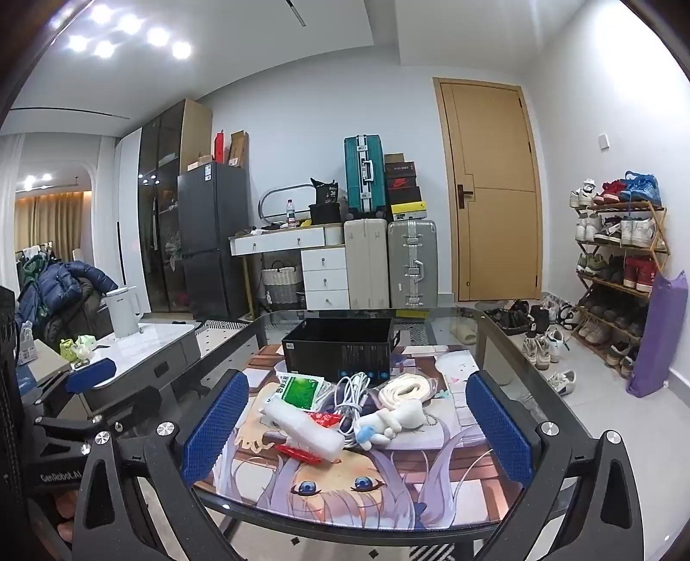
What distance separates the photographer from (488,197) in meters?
2.03

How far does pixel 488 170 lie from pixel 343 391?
2.37 m

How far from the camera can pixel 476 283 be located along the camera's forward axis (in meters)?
2.25

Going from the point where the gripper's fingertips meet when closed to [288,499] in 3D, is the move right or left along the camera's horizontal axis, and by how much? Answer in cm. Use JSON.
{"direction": "left", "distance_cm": 6.7}

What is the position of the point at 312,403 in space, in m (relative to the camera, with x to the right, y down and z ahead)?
(-0.056, 0.130, 0.310)

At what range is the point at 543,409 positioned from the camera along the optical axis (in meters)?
0.29

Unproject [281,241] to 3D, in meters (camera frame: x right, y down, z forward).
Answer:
(-0.574, -0.432, 1.926)

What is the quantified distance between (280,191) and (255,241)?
0.63m

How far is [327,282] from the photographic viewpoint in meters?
1.97

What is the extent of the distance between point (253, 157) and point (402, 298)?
200.5 cm

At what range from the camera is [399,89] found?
1.87 m

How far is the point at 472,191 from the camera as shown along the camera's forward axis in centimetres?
204.1

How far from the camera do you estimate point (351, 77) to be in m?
1.89

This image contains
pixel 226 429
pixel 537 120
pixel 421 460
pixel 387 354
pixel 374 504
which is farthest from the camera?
pixel 537 120

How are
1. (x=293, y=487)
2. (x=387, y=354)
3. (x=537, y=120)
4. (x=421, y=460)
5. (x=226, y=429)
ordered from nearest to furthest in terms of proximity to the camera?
(x=226, y=429) → (x=293, y=487) → (x=421, y=460) → (x=387, y=354) → (x=537, y=120)

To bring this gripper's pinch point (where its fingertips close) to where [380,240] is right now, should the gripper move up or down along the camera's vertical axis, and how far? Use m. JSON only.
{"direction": "up", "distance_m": 0.442}

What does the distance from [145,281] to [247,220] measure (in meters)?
1.48

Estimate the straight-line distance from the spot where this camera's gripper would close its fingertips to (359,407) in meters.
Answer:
0.21

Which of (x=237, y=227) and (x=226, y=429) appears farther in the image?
(x=237, y=227)

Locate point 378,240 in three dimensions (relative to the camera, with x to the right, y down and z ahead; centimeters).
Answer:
(15.0, -40.9, 181.5)

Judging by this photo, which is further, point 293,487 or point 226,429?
point 293,487

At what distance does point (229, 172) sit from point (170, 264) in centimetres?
109.8

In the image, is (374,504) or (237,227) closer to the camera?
(374,504)

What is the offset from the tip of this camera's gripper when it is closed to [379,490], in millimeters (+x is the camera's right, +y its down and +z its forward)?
(20, 149, 77)

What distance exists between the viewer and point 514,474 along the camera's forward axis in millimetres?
57

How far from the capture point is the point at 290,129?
83.53 inches

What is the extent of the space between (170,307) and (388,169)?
2.54 meters
